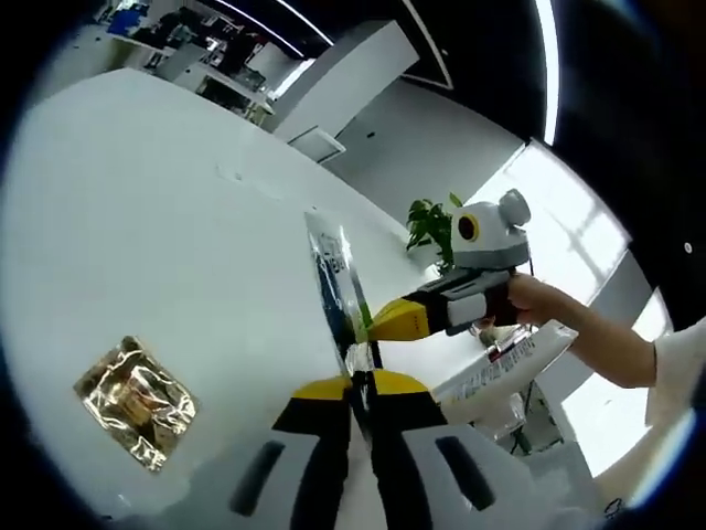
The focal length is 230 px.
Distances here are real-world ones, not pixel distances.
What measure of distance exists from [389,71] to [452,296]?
3.138 metres

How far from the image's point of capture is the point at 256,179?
38.5 centimetres

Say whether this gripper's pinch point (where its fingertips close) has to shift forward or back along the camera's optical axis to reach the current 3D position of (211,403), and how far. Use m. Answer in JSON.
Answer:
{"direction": "back", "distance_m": 0.020}

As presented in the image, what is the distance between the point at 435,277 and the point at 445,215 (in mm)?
341

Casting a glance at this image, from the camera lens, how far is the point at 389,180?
281.9cm

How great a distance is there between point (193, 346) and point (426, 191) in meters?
2.767

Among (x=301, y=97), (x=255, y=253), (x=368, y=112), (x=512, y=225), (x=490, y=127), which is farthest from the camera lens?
(x=368, y=112)

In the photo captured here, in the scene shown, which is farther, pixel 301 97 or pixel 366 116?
pixel 366 116

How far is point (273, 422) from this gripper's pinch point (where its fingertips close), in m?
0.080

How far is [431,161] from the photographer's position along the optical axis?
256.6 centimetres

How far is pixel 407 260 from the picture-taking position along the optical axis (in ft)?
2.881

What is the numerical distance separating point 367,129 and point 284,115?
1399 mm

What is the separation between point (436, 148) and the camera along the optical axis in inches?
100.27

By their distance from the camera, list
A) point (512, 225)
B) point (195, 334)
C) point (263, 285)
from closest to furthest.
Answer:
point (195, 334) < point (512, 225) < point (263, 285)

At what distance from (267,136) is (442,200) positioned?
2192mm

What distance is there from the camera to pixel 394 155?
9.262 ft

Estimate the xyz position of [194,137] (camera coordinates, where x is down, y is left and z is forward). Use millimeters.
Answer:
(-236, 304, 306)

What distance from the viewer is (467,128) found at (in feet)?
7.770

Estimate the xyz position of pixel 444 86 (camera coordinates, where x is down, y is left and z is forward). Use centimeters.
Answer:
(-261.4, -126.5, 251.8)

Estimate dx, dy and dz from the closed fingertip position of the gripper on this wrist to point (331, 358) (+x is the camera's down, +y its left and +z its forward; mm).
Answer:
(43, 24, 95)

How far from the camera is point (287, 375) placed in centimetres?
16.6

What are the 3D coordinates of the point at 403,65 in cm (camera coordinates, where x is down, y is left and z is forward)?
(-253.4, -57.6, 212.7)

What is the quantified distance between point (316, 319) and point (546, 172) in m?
2.933

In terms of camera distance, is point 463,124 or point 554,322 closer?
point 554,322

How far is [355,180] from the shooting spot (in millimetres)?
3076

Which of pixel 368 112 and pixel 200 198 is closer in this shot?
pixel 200 198

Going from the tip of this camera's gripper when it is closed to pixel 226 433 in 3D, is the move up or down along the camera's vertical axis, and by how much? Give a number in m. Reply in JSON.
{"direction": "down", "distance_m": 0.051}
